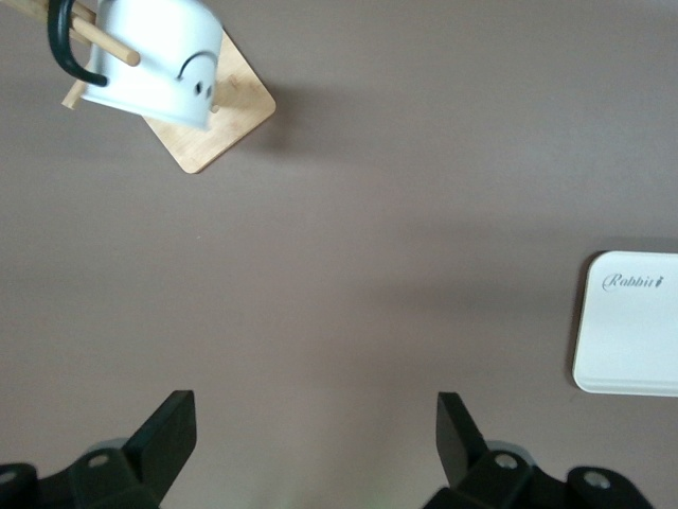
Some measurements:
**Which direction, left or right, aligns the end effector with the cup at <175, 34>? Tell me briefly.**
Left, no doubt.

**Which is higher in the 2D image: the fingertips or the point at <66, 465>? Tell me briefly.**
In the 2D image, the fingertips appear higher than the point at <66, 465>.

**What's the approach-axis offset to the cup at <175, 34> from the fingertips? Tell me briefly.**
Approximately 138 mm.

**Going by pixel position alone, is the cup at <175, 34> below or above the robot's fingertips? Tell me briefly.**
In the image, the cup at <175, 34> is above the robot's fingertips.

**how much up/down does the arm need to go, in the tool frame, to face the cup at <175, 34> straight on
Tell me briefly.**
Target offset 207 mm up.

